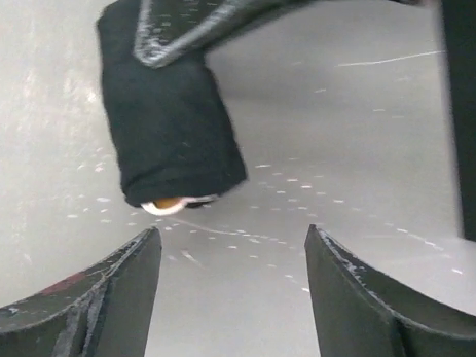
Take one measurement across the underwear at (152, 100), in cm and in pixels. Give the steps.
Actual size ≈ 5.4 cm
Opposite edges: (104, 111), (217, 87)
Apparent size = sqrt((217 - 104)^2 + (111 - 87)^2) = 116 px
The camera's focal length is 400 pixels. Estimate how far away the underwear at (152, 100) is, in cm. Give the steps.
Distance = focal length * actual size / apparent size = 400 * 5.4 / 116 = 18.6 cm
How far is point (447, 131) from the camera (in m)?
0.308
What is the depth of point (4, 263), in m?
0.229
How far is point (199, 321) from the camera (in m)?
0.262
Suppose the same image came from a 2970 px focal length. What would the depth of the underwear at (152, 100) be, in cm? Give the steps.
Distance = focal length * actual size / apparent size = 2970 * 5.4 / 116 = 138.3 cm
